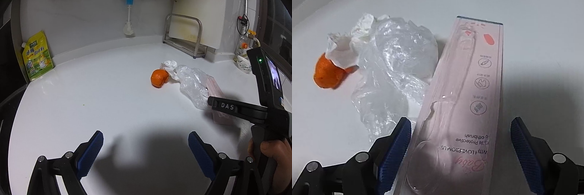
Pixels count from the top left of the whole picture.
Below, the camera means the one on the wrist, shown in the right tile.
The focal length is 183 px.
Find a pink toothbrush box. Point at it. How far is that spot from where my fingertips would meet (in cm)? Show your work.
Where the fingertips would meet: pixel (462, 129), depth ≈ 12.9 cm
Pink toothbrush box: pixel (466, 102), depth ≈ 13.1 cm
Forward = object depth − fingertip depth = 13.1 − 12.9 = 0.2 cm
Right of the fingertips ≈ 0.3 cm
Down from the fingertips ≈ -1.9 cm
Distance = √(forward² + right² + down²) = √(0.2² + 0.3² + (-1.9)²) = 1.9 cm
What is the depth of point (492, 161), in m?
0.108
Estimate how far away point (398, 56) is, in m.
0.140
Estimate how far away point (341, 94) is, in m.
0.161
